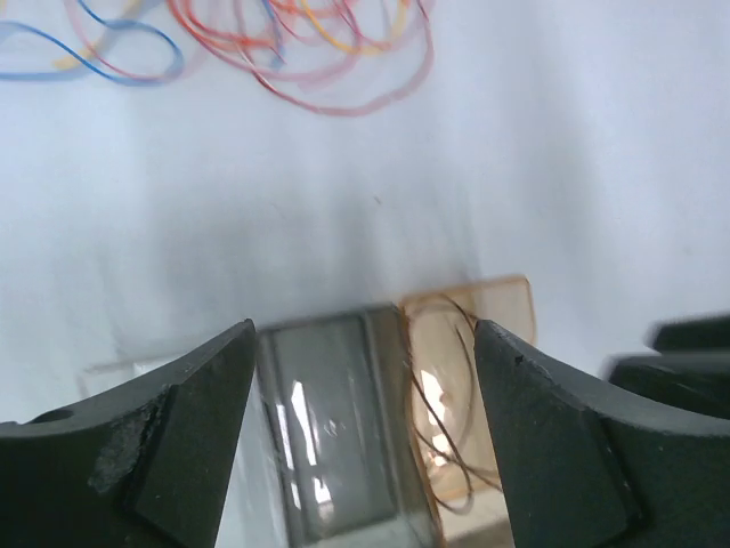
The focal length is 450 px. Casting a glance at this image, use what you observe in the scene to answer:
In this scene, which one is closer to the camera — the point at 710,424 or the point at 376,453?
the point at 710,424

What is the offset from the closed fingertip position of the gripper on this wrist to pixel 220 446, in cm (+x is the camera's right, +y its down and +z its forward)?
(-3.6, 2.6, -3.5)

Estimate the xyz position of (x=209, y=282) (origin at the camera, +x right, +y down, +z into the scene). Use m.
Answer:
(-0.101, 0.003, 0.282)

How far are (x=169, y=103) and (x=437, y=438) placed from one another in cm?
28.6

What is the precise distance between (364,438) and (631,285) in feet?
0.803

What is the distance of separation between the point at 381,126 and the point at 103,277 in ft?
0.674

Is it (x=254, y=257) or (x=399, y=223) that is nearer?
(x=254, y=257)

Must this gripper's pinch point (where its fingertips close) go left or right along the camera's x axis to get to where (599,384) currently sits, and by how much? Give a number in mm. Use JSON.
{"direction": "right", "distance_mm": 50}

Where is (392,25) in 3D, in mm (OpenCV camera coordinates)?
(17, -180, 316)

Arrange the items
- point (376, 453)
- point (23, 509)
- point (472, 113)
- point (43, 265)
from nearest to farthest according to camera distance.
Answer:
point (23, 509) < point (43, 265) < point (376, 453) < point (472, 113)

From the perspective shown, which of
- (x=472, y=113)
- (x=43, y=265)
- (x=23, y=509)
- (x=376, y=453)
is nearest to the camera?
(x=23, y=509)

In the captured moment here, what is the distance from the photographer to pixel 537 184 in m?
0.340

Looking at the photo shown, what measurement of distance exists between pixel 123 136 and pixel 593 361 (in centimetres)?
36.9

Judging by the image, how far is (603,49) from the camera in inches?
14.10

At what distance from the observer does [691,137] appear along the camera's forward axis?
37.6 cm

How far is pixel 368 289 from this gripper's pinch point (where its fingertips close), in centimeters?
15.7

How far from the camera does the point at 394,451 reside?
0.306 m

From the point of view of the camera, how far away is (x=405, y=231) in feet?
1.030

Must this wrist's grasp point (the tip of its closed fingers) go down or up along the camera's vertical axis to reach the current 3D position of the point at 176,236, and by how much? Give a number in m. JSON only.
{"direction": "up", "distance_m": 0.043}

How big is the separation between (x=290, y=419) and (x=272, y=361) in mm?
40

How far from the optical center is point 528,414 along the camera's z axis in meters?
0.102

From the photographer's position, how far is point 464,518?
316 mm

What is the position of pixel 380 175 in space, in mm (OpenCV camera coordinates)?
(8, -71, 311)

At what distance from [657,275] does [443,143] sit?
212 mm

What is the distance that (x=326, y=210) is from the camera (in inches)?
11.87

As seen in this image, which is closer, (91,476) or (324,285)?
(91,476)

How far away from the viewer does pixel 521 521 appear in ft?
0.349
